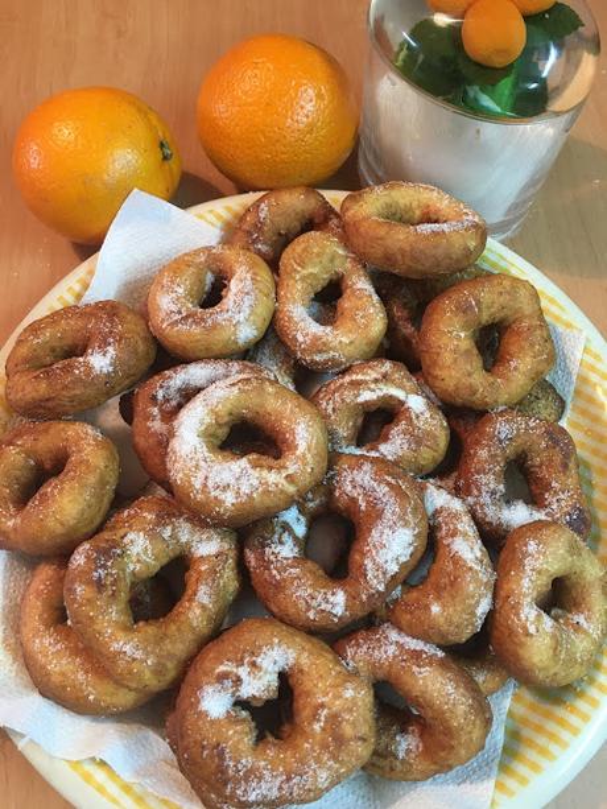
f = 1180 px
In the real world, how wide is the orange near 91,159, in centimeters? Leave out the unit.
7.7

To grasp the doughnut near 284,752, what opening width is needed, in centimeters? Leave out the unit.
7.6

What depth does the camera see the doughnut near 284,752 at, in centimeters? Leave out the unit.
43.3

Between the orange near 91,159 and the doughnut near 284,752, what's the distance, in centimeters? Leave out the unit.
28.7

